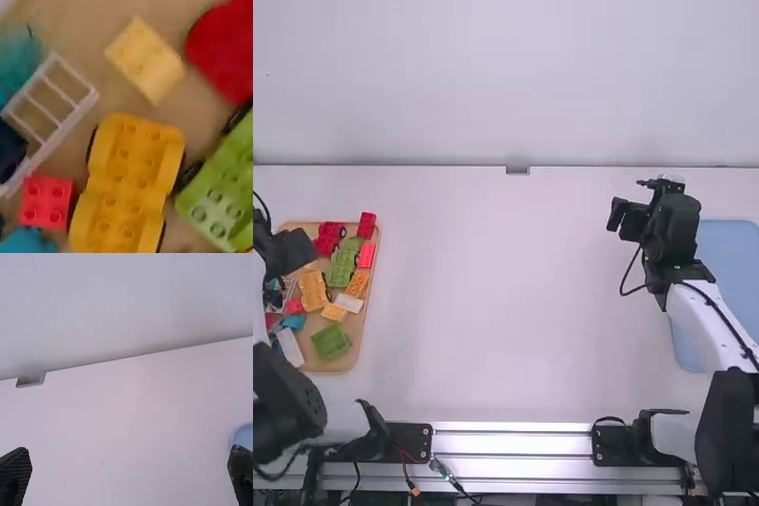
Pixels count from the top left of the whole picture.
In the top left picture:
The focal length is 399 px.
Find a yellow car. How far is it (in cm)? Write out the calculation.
Location: (131, 157)
Edge pixels: (87, 181), (165, 203)
Size in pixels = √((165 − 87)² + (203 − 181)²) = 81 px
True size ≈ 5.2 cm
Distance = focal length × true size / size in pixels = 399 × 5.2 / 81 = 25.6 cm
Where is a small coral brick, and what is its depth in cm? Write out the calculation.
Location: (46, 204)
Edge pixels: (21, 198), (70, 206)
Size in pixels = √((70 − 21)² + (206 − 198)²) = 50 px
True size ≈ 3.3 cm
Distance = focal length × true size / size in pixels = 399 × 3.3 / 50 = 26.3 cm
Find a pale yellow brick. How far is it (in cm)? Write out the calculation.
Location: (143, 60)
Edge pixels: (120, 34), (174, 88)
Size in pixels = √((174 − 120)² + (88 − 34)²) = 76 px
True size ≈ 5.1 cm
Distance = focal length × true size / size in pixels = 399 × 5.1 / 76 = 26.8 cm
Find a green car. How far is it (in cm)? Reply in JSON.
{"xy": [247, 172], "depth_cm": 25.4}
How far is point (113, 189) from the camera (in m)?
0.256
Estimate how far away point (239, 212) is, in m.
0.254
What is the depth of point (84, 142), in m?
0.280
